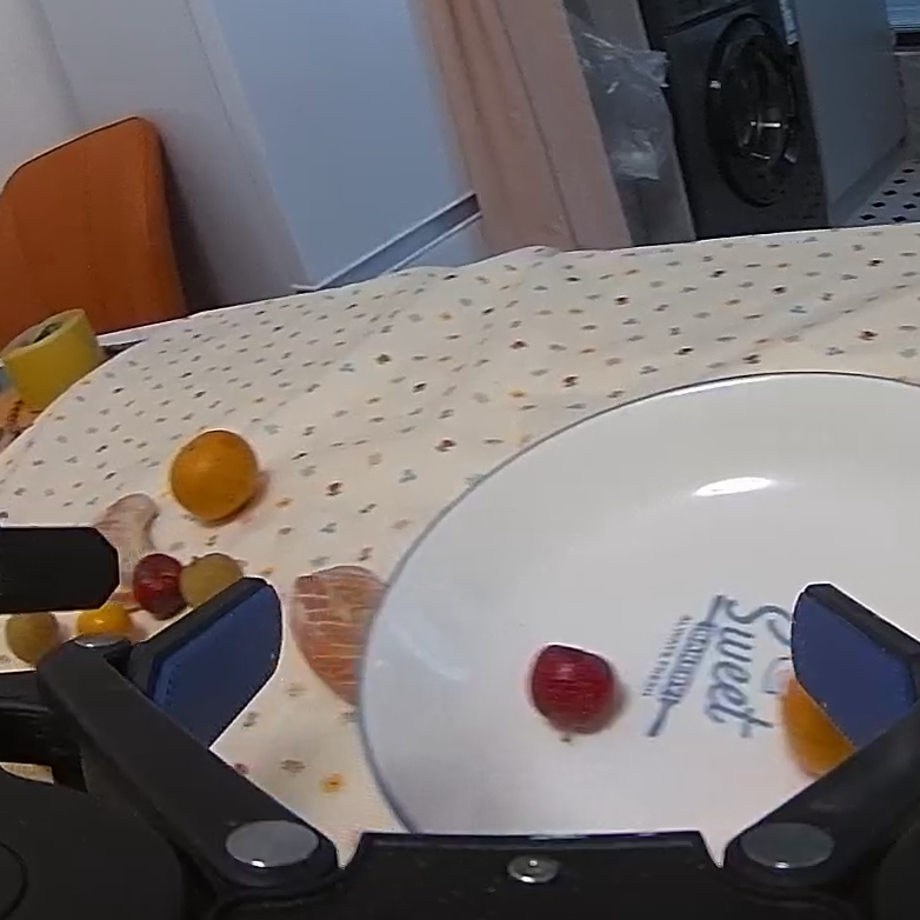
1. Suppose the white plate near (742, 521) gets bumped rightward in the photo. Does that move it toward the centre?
No
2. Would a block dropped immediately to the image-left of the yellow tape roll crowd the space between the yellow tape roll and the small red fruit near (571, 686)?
No
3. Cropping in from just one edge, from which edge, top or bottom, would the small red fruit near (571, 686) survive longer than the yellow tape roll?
Top
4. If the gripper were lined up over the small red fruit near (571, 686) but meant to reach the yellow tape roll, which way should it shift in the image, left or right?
Left
